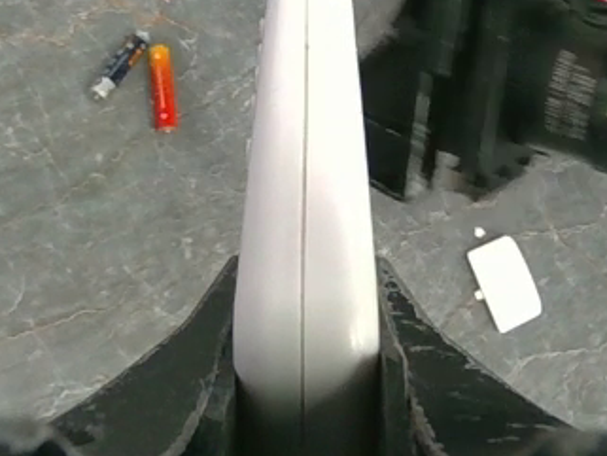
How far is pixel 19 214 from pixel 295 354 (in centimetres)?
29.8

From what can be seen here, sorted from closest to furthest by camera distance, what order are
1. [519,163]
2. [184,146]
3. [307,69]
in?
1. [307,69]
2. [519,163]
3. [184,146]

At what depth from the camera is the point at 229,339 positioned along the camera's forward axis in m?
0.106

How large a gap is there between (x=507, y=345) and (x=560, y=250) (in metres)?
0.074

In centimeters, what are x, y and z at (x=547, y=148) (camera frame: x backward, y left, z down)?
(-29.7, -9.0, -2.9)

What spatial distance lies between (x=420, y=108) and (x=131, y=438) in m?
0.248

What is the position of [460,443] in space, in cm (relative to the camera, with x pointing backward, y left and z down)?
(-7.3, -1.4, 1.9)

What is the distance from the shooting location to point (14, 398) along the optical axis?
1.139ft

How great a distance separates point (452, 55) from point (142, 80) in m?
0.172

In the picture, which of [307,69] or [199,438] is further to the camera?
[307,69]

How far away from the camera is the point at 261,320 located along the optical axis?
0.095 m

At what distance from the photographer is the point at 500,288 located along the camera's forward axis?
0.463m

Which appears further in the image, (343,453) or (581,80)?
(581,80)

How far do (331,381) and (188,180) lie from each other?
316mm

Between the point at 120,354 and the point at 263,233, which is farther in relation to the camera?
the point at 120,354

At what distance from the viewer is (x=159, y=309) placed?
381 millimetres

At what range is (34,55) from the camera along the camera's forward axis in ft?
1.246

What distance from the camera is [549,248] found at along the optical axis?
49.0 cm

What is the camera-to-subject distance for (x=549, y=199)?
19.62 inches

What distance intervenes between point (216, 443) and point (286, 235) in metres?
0.031

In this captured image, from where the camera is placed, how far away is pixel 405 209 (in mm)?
451

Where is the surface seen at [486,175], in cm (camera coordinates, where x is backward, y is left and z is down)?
(-30.3, -6.9, -2.0)

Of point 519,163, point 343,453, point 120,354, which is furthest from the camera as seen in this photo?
point 120,354
